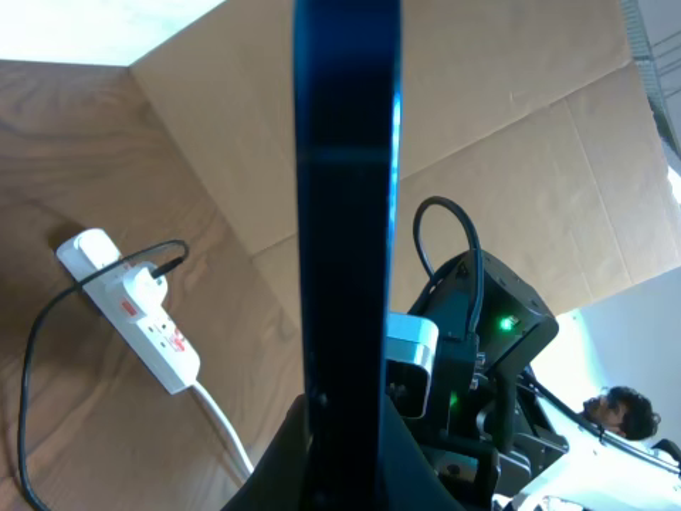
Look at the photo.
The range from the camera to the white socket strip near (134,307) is 48.0 cm.
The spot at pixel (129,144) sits 72.0 cm from the camera.
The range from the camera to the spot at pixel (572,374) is 399.1 cm.
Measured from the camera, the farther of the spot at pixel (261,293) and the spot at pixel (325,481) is the spot at pixel (261,293).
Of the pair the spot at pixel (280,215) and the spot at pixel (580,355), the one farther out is the spot at pixel (580,355).
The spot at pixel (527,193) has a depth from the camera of 86.2 cm.
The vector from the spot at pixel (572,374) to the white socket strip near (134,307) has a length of 428.4 cm.
